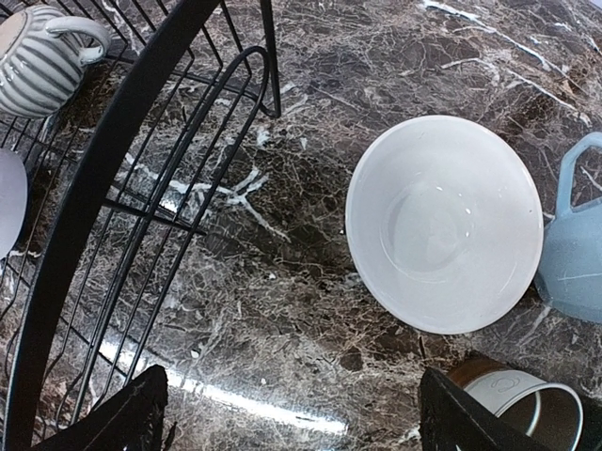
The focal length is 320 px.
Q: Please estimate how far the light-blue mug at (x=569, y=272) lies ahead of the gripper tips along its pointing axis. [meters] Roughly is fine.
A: 0.05 meters.
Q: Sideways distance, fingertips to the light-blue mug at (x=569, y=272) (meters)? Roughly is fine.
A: Looks like 0.16 meters to the right.
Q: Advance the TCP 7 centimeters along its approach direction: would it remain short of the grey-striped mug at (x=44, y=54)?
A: yes
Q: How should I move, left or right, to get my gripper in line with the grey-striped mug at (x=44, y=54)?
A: Should be left.
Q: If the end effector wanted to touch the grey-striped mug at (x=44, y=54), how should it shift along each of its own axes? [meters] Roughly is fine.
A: Shift 0.19 meters to the left, 0.13 meters up and 0.15 meters forward.
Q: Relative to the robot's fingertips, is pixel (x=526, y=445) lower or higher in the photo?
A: Pixel (x=526, y=445) is lower in the photo.
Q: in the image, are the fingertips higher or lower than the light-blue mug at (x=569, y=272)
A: The fingertips are lower in the image.
